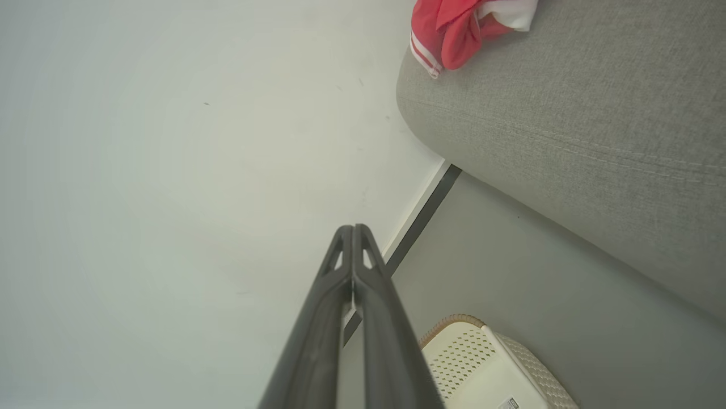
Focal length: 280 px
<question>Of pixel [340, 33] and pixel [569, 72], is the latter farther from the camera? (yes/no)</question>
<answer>no</answer>
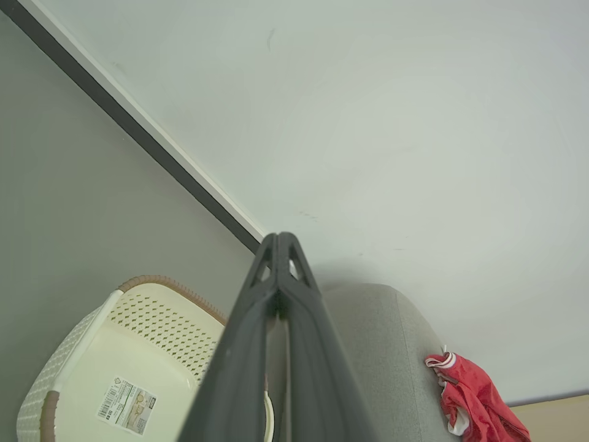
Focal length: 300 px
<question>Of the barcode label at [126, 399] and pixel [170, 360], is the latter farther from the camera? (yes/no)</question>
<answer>yes</answer>
